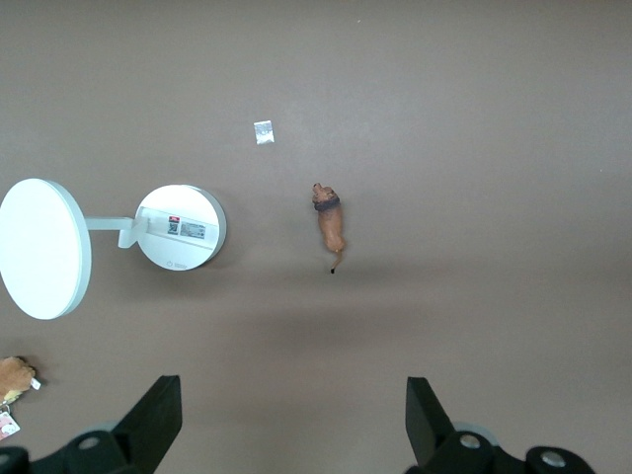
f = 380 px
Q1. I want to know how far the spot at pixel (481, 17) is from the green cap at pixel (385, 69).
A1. green cap not found

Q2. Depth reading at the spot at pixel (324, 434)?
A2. roughly 585 millimetres

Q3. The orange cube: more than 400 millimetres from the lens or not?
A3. not in the image

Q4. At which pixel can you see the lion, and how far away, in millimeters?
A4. (16, 376), 561 millimetres

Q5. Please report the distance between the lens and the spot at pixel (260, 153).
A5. roughly 532 millimetres

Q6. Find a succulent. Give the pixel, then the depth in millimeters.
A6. not in the image

